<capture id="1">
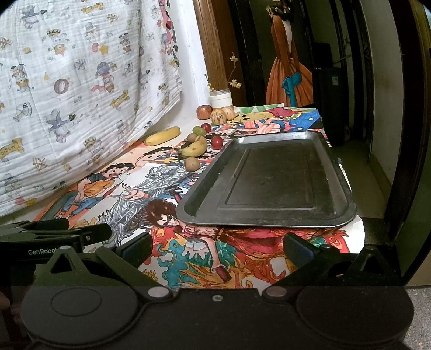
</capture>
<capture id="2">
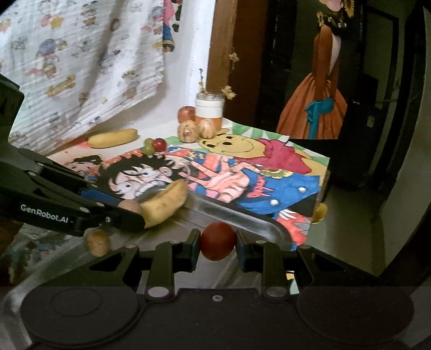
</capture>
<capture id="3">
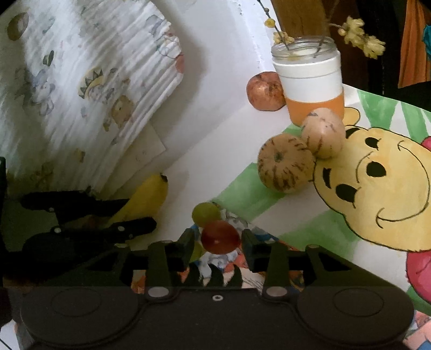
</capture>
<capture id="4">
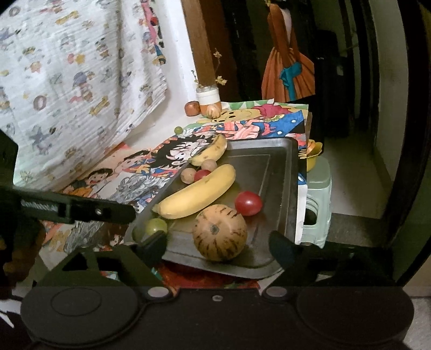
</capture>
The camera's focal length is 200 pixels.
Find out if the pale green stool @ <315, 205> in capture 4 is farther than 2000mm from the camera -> nope
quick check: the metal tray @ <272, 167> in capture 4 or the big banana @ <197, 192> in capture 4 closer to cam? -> big banana
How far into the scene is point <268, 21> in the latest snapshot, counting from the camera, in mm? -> 788
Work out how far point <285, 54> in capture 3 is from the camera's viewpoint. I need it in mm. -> 180
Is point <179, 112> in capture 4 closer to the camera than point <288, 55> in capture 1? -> yep
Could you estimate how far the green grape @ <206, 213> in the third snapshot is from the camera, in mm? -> 185
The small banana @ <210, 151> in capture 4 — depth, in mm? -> 373
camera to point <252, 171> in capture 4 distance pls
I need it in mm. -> 325
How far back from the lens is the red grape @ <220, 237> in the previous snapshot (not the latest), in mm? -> 138
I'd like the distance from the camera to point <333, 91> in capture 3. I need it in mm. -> 177
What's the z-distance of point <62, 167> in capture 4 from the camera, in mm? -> 367
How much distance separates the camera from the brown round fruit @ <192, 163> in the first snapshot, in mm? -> 345
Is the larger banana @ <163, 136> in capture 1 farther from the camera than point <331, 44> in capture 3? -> yep
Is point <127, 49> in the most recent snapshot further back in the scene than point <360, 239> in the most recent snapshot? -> nope
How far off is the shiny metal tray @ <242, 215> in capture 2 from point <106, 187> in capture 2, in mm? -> 215
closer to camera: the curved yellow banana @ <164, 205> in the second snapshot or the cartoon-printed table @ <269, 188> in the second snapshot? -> curved yellow banana
